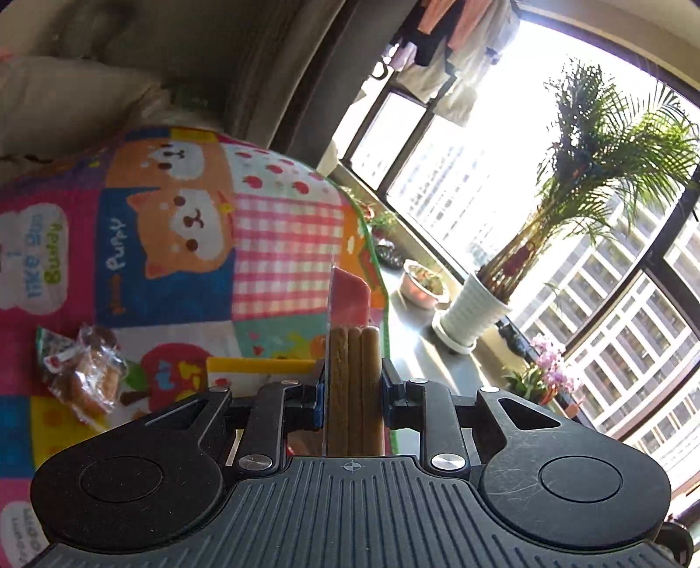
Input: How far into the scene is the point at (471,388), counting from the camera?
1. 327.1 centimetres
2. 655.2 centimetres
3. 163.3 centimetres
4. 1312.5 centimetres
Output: 3.
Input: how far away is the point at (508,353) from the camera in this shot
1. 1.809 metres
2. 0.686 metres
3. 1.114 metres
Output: 1.
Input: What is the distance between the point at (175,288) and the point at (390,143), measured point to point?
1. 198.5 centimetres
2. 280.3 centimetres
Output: 2.
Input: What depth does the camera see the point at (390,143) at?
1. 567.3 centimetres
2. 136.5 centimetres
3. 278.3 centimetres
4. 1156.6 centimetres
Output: 3.
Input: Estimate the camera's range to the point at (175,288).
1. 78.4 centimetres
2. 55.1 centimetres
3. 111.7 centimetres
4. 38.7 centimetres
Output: 4.
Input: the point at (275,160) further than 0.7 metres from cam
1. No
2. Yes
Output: 1.
